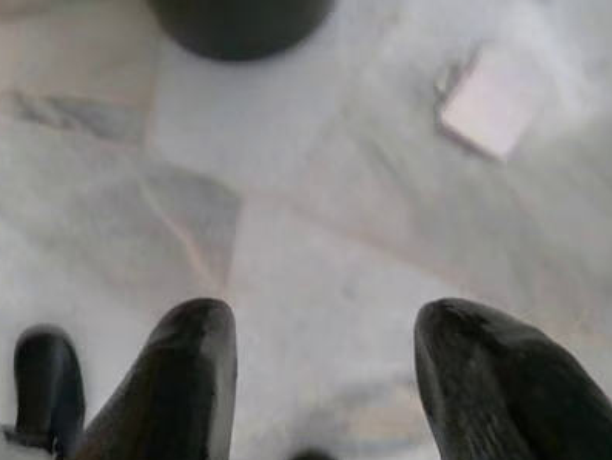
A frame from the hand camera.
(1) Which sits in front relative to the camera, the small pale card @ (x=494, y=98) or the point at (x=130, y=380)? Tell me briefly.
Solution: The point at (x=130, y=380), by the look of it.
(2) camera to the point at (x=367, y=219) distance pls
Report lengths in centimeters. Tell me briefly.
Solution: 71.3 centimetres or so.
(3) Q: distance between the small pale card @ (x=494, y=98) and the point at (x=367, y=219) in centimeters? Tell me briefly.
Solution: Somewhere around 19.8 centimetres.
(4) If I'm looking through this camera, how far away is the point at (x=79, y=307) in centimeters? Tell me briefly.
Solution: The camera is 68.6 centimetres from the point at (x=79, y=307).
(5) How far into the scene is the point at (x=154, y=135), counting from the camera in centimeters? Tell me briefly.
Solution: That's 72.8 centimetres.
(6) Depth to the point at (x=272, y=155), please. Report lengths in centimeters. Tell me briefly.
Solution: Depth: 72.4 centimetres.
